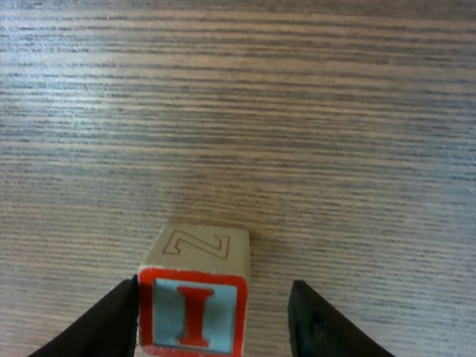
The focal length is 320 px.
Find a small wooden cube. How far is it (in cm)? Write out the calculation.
Pixel: (193, 274)
Opposite edges: (140, 288), (247, 292)
Size in pixels = √((247 - 140)² + (292 - 288)²) = 107 px
Physical size ≈ 2.9 cm
Depth = focal length × physical size / size in pixels = 320 × 2.9 / 107 = 8.7 cm
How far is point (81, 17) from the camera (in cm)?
10.0
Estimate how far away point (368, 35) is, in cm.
9.4
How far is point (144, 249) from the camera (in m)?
0.12
